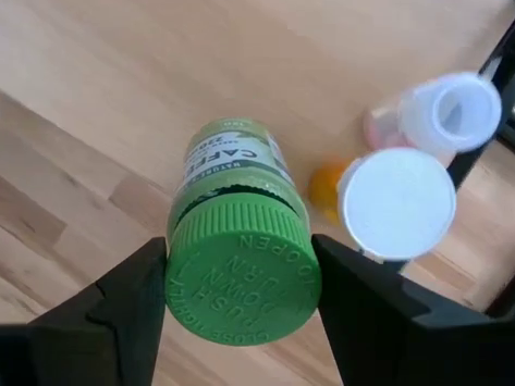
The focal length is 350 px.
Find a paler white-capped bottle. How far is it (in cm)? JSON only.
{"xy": [445, 112], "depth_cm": 14.3}
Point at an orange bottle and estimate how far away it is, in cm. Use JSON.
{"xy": [395, 201], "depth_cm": 13.9}
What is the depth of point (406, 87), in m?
0.200
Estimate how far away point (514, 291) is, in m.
0.343
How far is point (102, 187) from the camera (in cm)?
35.2
